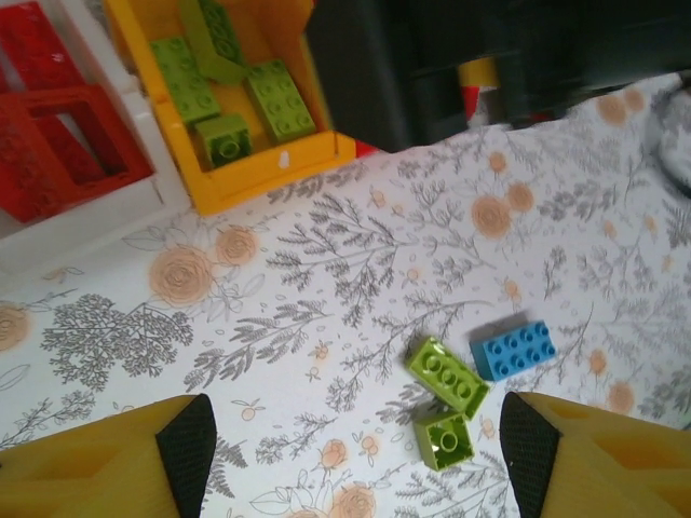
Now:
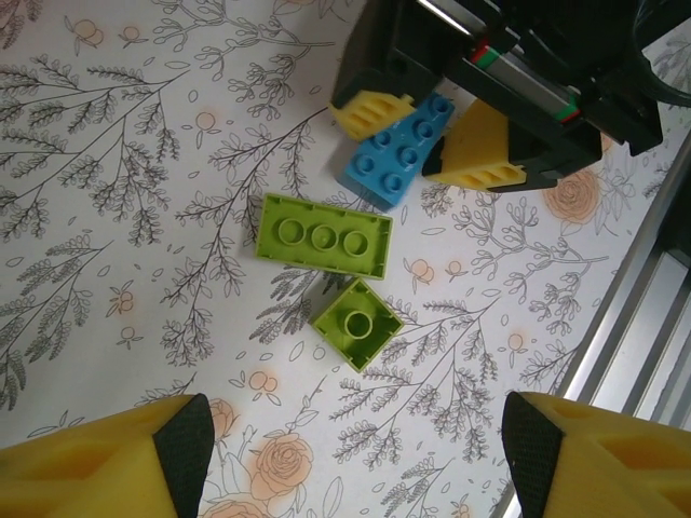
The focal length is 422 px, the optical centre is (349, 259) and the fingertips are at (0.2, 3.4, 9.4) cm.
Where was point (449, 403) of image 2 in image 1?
out of view
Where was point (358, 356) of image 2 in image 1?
[441, 461]
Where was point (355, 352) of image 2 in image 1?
[440, 458]
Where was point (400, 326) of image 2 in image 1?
[472, 456]
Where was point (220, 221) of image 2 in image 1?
[393, 335]
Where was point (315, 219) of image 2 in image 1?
[447, 363]
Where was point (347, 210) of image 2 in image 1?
[468, 368]
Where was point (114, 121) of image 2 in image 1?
[367, 250]
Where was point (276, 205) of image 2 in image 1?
[430, 344]
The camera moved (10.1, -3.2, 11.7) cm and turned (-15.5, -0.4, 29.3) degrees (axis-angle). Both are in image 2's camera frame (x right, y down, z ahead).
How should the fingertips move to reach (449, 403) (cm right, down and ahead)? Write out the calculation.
In image 1: out of view, so can't triangulate
Estimated depth ≈ 22.4 cm
Right of the camera = (x − centre x) × depth / focal length = (449 − 349) × 22.4 / 422 = 5.3 cm
Down from the camera = (y − centre y) × depth / focal length = (403 − 259) × 22.4 / 422 = 7.6 cm
Offset = (right, down, depth) − fingertips = (5.3, 7.6, 22.4) − (0.2, 3.4, 9.4) = (5.1, 4.2, 13.0) cm
Is that point where the fingertips would close? no
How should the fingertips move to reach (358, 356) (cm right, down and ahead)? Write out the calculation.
In image 1: (441, 461)
Lens distortion: small
Corrected for the turn = (441, 461) rotated by (15.5, 0.4, -29.3) degrees = (492, 274)
Parallax in x = 492 − 358 = 134 px
Pixels from centre = 492 − 349 = 143 px
Depth = (focal length × move right − pixels from centre × move ahead) / parallax = (422 × 10.1 − 143 × 11.7) / 134 = (4262.2 − 1673.1) / 134 = 2589.1 / 134 = 19.3 cm
Right of the camera = (x − centre x) × depth / focal length = (358 − 349) × 19.3 / 422 = 0.4 cm
Down from the camera = (y − centre y) × depth / focal length = (356 − 259) × 19.3 / 422 = 4.4 cm
Offset = (right, down, depth) − fingertips = (0.4, 4.4, 19.3) − (0.2, 3.4, 9.4) = (0.2, 1.0, 9.9) cm
Is that point where the fingertips would close? no
